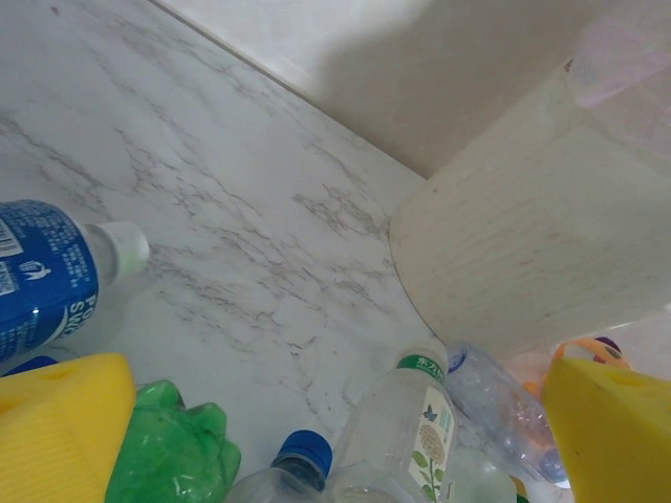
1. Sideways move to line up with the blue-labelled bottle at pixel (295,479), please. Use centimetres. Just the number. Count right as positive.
-2.2
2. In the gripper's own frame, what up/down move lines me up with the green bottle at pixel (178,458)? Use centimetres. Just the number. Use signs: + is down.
8.2
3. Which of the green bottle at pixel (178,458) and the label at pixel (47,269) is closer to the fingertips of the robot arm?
green bottle
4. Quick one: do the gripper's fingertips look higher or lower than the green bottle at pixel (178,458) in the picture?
Higher.
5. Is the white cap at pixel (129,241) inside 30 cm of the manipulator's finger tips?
Yes.
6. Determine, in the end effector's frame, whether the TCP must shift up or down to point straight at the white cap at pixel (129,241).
down
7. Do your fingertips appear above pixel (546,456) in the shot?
Yes.
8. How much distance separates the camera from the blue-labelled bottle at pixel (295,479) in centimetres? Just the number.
20.6
